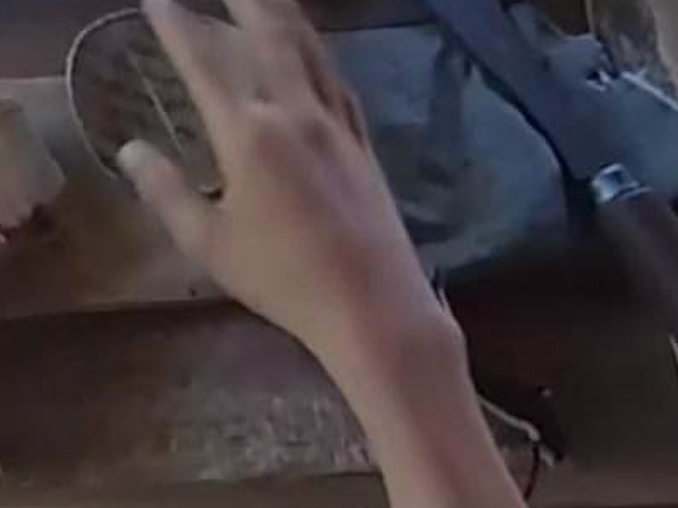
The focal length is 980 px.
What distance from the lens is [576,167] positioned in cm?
43.7

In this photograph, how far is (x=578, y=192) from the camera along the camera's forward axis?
0.43 metres

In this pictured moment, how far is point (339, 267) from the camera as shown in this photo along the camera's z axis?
0.32m

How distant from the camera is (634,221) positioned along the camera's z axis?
421mm

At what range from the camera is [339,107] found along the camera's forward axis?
1.186ft

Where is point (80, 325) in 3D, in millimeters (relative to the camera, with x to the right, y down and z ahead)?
(-98, 27, 364)

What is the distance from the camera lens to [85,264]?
367 mm

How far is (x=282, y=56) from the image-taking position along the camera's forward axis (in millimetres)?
350

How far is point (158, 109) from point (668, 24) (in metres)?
0.25

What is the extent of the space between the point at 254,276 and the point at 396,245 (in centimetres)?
4.9

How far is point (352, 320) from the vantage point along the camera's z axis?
1.044 feet

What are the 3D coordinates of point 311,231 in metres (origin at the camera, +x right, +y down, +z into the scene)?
(-0.010, -0.008, 0.323)

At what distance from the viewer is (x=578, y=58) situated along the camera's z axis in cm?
47.9

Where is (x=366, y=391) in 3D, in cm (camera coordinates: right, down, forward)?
(0.6, 4.2, 32.0)
